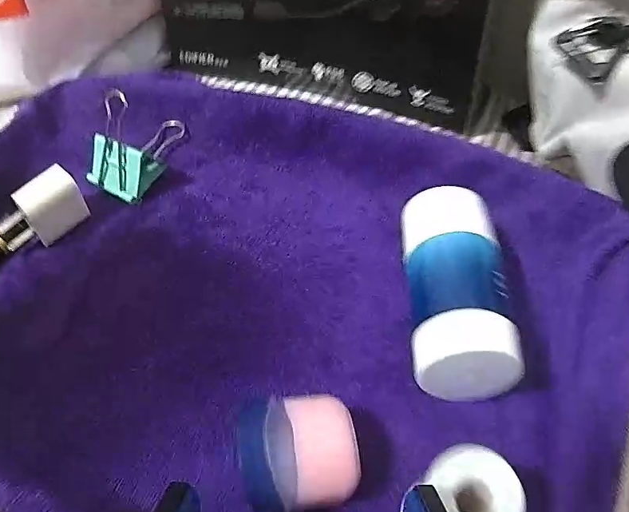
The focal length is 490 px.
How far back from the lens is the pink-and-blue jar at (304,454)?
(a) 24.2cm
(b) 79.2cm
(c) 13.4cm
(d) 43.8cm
(c)
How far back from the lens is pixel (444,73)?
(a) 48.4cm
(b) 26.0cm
(b)
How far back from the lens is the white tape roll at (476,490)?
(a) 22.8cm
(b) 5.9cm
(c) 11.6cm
(c)
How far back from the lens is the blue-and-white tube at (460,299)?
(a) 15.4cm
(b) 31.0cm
(a)
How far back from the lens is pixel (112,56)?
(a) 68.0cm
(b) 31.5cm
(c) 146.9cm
(b)
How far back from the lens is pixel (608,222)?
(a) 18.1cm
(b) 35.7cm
(a)
